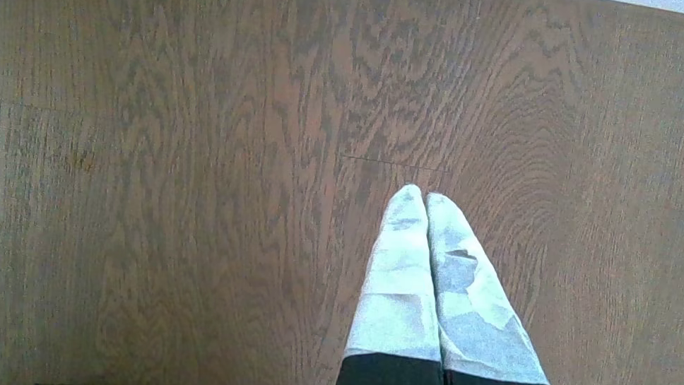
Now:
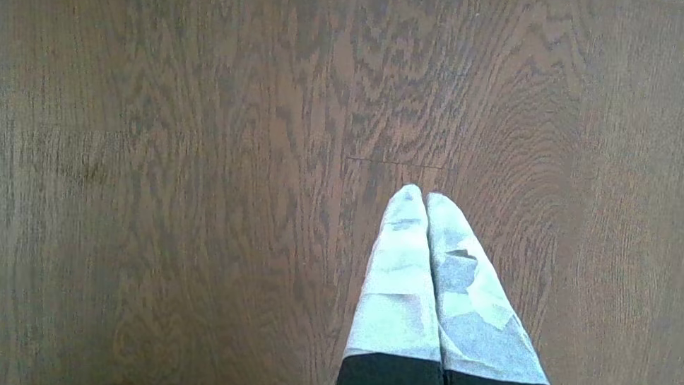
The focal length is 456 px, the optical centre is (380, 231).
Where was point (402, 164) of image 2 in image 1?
[396, 165]
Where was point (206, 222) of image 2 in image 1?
[196, 214]
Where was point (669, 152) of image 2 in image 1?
[660, 164]
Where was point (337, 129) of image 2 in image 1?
[333, 126]
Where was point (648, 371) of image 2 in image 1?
[630, 379]
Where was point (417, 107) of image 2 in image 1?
[415, 107]
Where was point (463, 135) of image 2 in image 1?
[459, 138]
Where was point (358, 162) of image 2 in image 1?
[353, 160]
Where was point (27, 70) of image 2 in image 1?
[17, 51]
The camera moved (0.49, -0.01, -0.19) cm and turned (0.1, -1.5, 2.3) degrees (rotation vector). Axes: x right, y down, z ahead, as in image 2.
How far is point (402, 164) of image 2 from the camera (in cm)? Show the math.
In image 1: (396, 165)
Lens distortion: small
With the camera's turn undone = (396, 165) rotated by (-0.1, 1.5, -2.3) degrees = (405, 165)
Disparity in x = 405 - 402 = 3 px, too small to triangulate
Estimated depth ≈ 53.6 cm
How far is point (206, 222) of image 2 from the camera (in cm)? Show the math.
In image 1: (196, 214)
Lens distortion: small
With the camera's turn undone = (196, 214) rotated by (-0.1, 1.5, -2.3) degrees = (209, 222)
Disparity in x = 209 - 206 = 3 px, too small to triangulate
Estimated depth ≈ 54.1 cm
